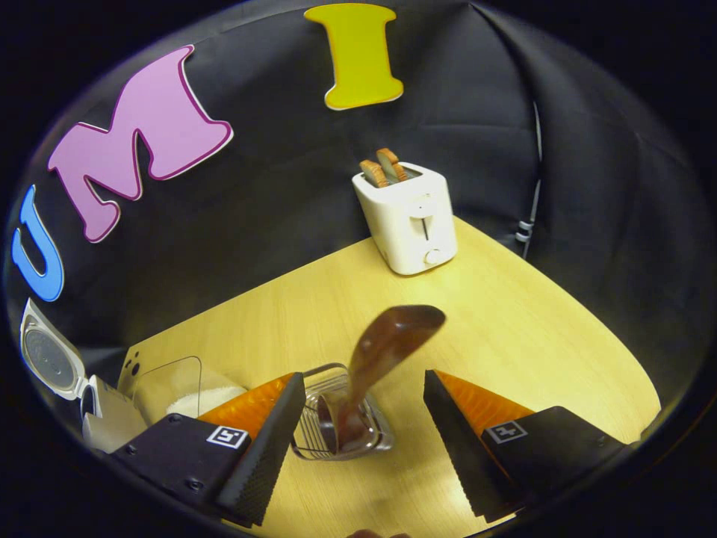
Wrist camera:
* **the desk seen at (532, 336) or the spot at pixel (329, 288) in front:** the desk seen at (532, 336)
* **the spot at pixel (288, 308) z distance from camera:** 445 mm
* **the spot at pixel (361, 288) camera depth:** 432 mm
* **the spot at pixel (475, 327) camera range:** 287 mm
* **the spot at pixel (510, 396) distance from viewpoint:** 191 mm
* **depth difference (the spot at pixel (229, 252) farther than the spot at pixel (500, 370)):** 225 mm
